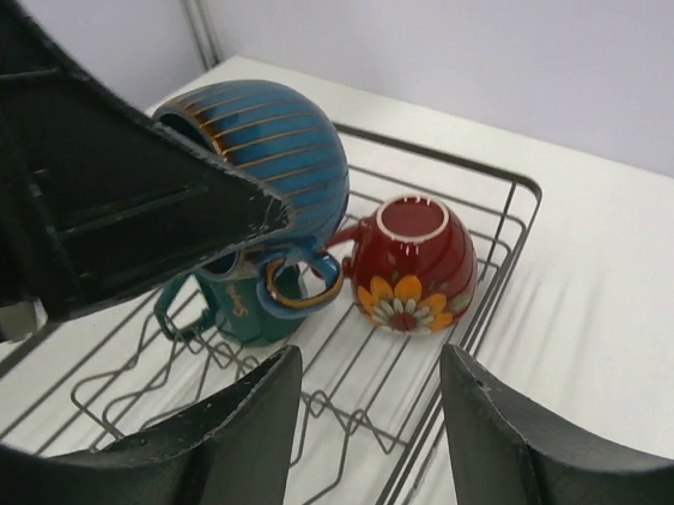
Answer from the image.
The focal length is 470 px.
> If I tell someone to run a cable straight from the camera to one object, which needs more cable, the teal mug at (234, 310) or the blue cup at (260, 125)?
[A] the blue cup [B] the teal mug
B
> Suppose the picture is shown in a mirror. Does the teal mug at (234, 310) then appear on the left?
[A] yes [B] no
B
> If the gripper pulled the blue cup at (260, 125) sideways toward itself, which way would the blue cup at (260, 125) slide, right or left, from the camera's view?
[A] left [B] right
B
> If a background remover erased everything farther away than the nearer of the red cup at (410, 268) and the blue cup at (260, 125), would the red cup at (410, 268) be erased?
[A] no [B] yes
B
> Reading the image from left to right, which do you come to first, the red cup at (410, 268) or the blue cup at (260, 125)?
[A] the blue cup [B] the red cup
A
